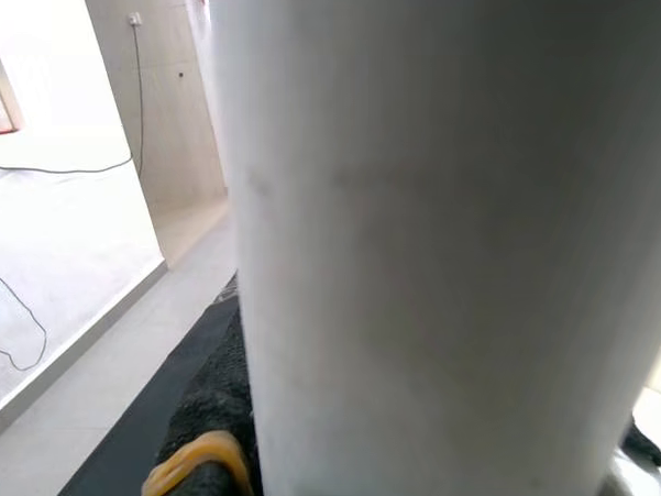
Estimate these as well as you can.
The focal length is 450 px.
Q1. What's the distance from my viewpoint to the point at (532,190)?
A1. Its depth is about 4.4 cm.

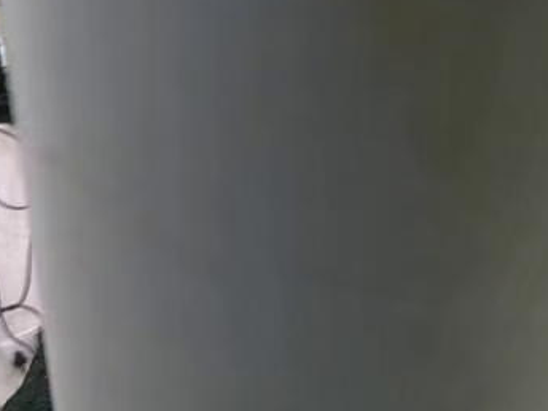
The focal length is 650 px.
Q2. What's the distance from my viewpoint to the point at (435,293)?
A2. Its depth is about 4.8 cm.

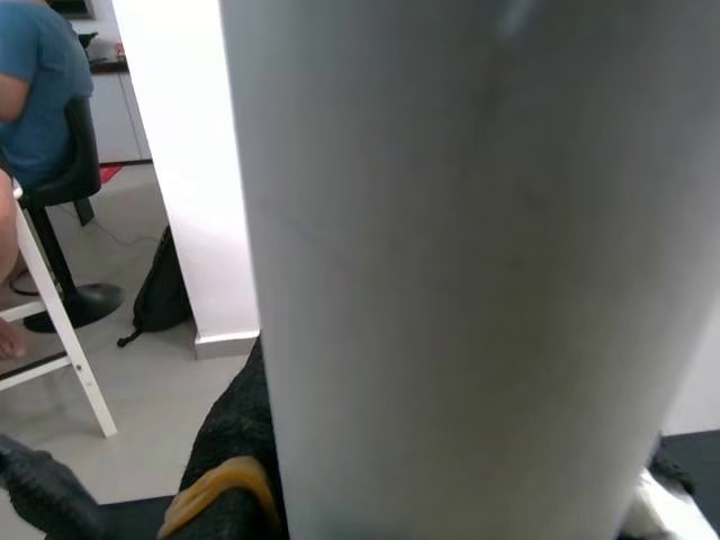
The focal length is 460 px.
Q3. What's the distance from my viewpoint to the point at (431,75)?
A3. Its depth is about 4.1 cm.

